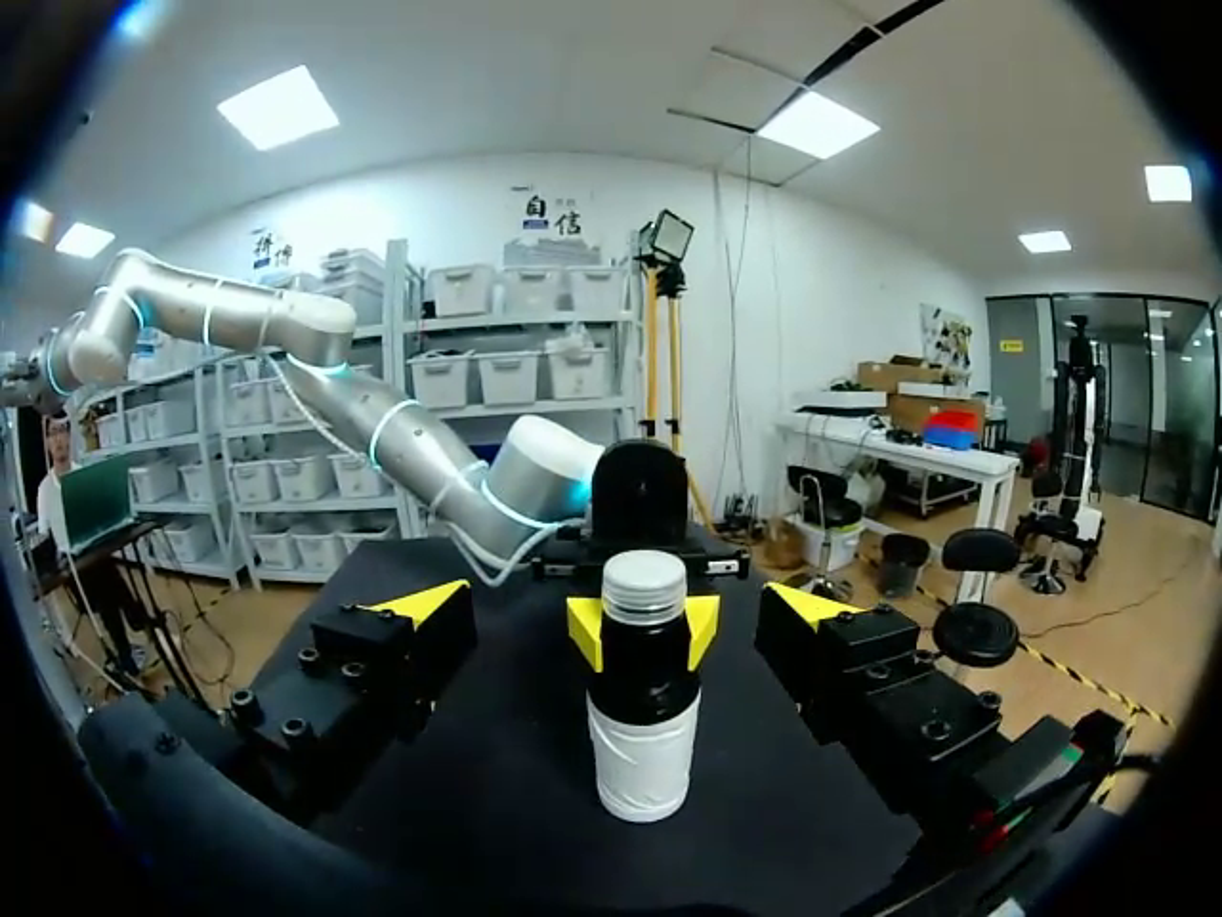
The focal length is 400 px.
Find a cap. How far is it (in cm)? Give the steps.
Pixel: (644, 579)
Endpoints: (602, 588), (686, 588)
Apparent size = 686 - 602 = 84 px
Actual size ~ 3.9 cm
Distance from the camera = focal length * actual size / apparent size = 400 * 3.9 / 84 = 18.6 cm
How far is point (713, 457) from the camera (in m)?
2.527
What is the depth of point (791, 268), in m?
2.420
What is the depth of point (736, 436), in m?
2.537
